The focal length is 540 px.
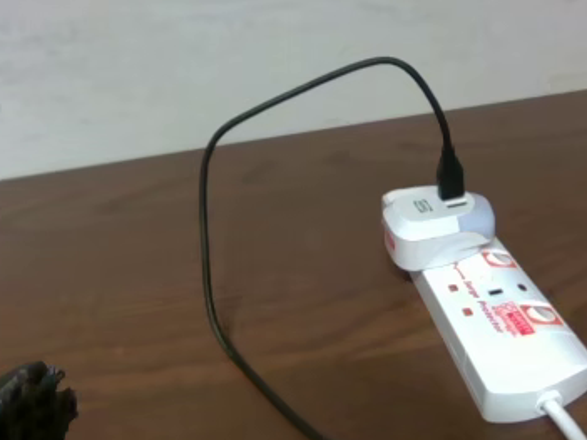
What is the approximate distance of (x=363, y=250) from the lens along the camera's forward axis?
1.346ft

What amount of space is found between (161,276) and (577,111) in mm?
475

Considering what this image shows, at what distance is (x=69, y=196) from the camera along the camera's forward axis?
550 millimetres

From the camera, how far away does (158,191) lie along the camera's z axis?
534 millimetres

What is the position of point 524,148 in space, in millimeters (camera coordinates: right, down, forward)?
(228, -71, 524)

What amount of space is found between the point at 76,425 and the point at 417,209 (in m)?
0.242

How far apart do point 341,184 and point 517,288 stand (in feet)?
0.715

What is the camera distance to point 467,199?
14.07 inches

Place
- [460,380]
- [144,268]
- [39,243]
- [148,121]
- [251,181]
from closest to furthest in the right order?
[460,380], [144,268], [39,243], [251,181], [148,121]

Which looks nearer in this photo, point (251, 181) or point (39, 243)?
point (39, 243)

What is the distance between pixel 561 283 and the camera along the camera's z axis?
35.4 centimetres

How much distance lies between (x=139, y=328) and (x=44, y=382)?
282 mm

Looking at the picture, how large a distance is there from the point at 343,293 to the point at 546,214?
18.3 centimetres

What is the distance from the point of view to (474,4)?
558mm

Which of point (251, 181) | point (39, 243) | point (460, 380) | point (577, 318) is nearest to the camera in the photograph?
point (460, 380)

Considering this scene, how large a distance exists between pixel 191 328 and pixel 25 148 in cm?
34.6

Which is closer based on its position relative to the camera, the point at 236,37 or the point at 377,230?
the point at 377,230

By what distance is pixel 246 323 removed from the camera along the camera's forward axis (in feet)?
1.176

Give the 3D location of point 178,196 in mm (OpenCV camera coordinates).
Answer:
(-109, -22, 522)

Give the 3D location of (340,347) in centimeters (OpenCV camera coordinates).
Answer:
(2.9, 7.7, 33.0)

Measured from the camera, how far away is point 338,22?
1.815 feet

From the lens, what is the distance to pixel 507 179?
18.70 inches

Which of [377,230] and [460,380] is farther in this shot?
[377,230]
